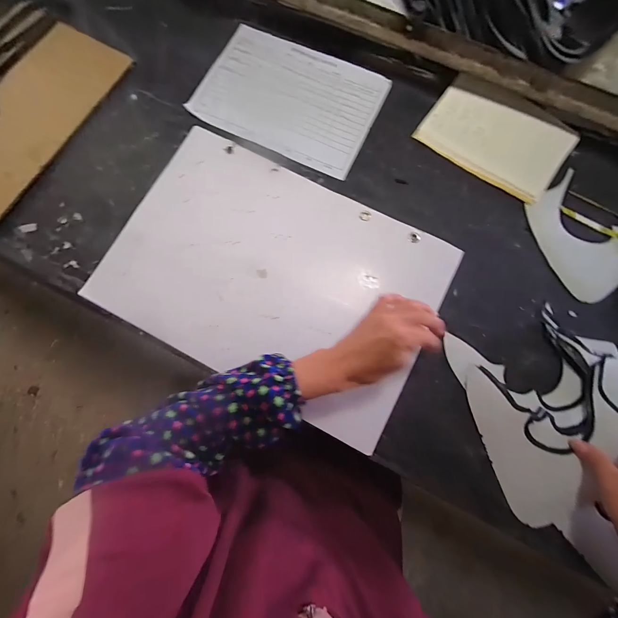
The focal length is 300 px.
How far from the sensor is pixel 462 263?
436 millimetres

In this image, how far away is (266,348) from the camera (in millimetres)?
425

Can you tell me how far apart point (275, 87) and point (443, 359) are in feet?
1.700

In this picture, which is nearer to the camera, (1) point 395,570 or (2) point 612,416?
(1) point 395,570

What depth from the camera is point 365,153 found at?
1.597 ft

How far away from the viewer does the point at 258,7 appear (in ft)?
1.744

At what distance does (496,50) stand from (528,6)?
52 millimetres

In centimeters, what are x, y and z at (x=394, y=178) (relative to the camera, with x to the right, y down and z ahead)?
(13.8, -21.0, 48.1)

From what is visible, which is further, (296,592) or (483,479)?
(483,479)

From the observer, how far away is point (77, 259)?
45.4cm

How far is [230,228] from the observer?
45.5 centimetres

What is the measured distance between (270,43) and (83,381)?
1343mm

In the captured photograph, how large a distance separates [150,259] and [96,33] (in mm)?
461

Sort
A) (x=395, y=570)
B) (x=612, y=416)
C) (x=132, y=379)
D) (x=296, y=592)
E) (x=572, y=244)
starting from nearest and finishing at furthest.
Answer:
(x=296, y=592), (x=395, y=570), (x=612, y=416), (x=572, y=244), (x=132, y=379)

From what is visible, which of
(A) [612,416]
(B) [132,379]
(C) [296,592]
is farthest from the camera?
(B) [132,379]

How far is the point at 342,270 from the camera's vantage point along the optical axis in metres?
0.439

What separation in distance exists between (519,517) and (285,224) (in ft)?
1.625

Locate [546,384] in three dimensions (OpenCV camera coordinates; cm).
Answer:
(31.6, 10.1, 39.8)

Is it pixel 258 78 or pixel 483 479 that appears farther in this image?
pixel 258 78

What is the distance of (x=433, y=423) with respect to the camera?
39.5cm

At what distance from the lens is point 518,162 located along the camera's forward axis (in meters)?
0.460

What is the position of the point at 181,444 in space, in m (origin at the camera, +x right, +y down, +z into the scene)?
(-0.123, 0.131, 0.288)

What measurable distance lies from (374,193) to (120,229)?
40.2cm
